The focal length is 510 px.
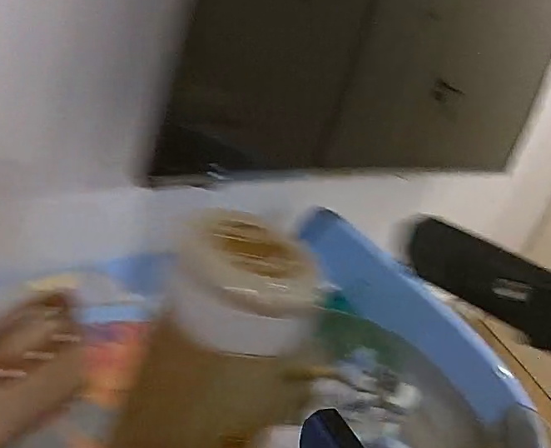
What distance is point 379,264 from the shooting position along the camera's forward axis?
61.8 cm

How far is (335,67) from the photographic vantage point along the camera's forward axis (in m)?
0.39

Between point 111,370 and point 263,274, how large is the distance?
0.22 m

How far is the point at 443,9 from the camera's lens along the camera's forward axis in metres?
0.47

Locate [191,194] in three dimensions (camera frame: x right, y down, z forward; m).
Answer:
(-0.086, -0.031, 0.524)

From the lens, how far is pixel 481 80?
64.6cm

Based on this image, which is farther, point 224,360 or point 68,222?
point 68,222

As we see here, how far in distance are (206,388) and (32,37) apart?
0.26 metres

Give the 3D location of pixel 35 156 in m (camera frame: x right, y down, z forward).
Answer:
(-0.182, -0.055, 0.362)

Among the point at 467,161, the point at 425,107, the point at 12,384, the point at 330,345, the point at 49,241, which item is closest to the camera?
the point at 12,384

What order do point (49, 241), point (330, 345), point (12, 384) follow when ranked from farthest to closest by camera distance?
point (330, 345), point (49, 241), point (12, 384)

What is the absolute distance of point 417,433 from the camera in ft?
1.47

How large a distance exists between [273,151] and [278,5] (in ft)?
0.38

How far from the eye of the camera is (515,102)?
0.83 m

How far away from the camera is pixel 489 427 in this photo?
0.53 m

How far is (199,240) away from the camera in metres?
0.21

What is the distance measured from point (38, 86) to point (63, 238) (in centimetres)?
15.4

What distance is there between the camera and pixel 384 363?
47.5 centimetres

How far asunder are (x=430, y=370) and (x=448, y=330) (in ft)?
0.32

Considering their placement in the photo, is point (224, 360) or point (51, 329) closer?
point (224, 360)

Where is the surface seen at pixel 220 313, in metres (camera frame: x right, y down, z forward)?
(-0.022, 0.037, 0.209)

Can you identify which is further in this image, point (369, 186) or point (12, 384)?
point (369, 186)

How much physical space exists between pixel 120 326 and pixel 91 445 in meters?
0.12
